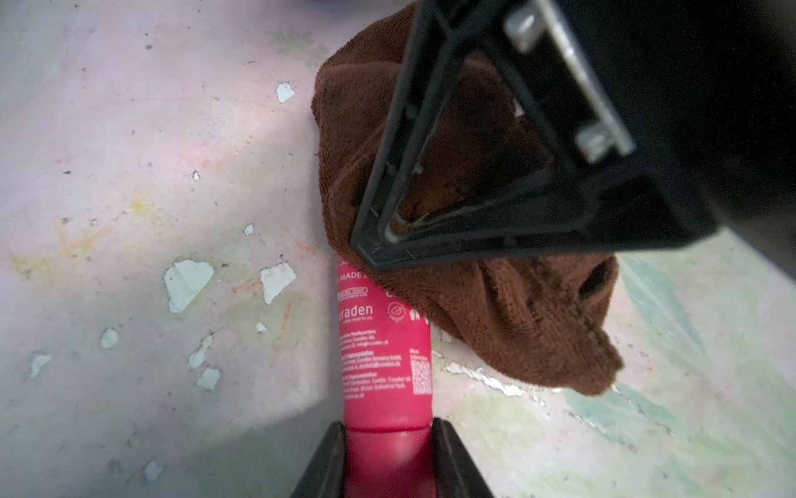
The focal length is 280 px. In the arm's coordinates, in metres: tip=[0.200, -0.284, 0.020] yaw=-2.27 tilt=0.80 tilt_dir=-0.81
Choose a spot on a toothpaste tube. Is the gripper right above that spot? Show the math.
Toothpaste tube: at (383, 340)
Spot straight below the gripper: (390, 423)
Gap right in the picture ≈ -0.004 m
Gap up in the picture ≈ 0.024 m
Picture right, in the arm's axes = (cos(yaw), sin(yaw)) = (cos(-2.27), sin(-2.27)) = (-0.644, -0.765)
Picture up, in the arm's axes = (-sin(yaw), cos(yaw)) = (0.765, -0.644)
Move = gap right × picture right + gap up × picture up = -0.004 × (-0.644, -0.765) + 0.024 × (0.765, -0.644) = (0.021, -0.012) m
Goal = tip + move = (0.200, -0.284) + (0.021, -0.012) = (0.221, -0.296) m
Distance to move = √(0.021² + (-0.012)²) = 0.024 m
Lined up (within 0.02 m)? 0.024 ≥ 0.02, so no
